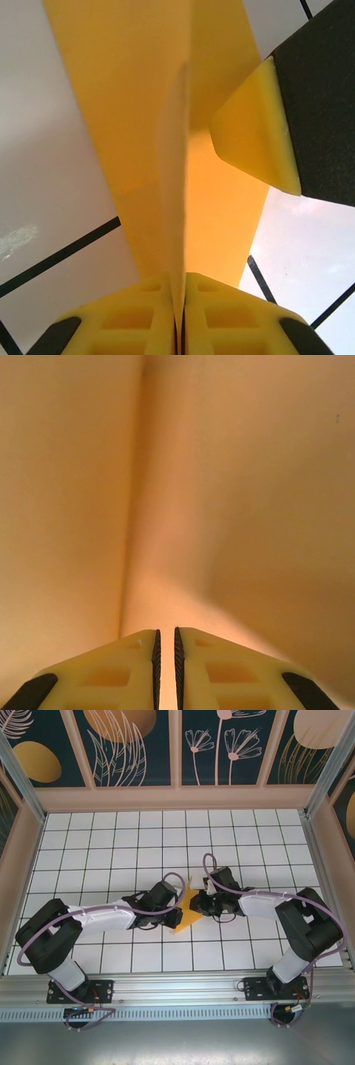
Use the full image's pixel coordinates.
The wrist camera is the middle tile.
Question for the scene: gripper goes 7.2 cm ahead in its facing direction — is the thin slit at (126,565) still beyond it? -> No.
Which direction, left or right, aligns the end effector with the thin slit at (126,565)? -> left
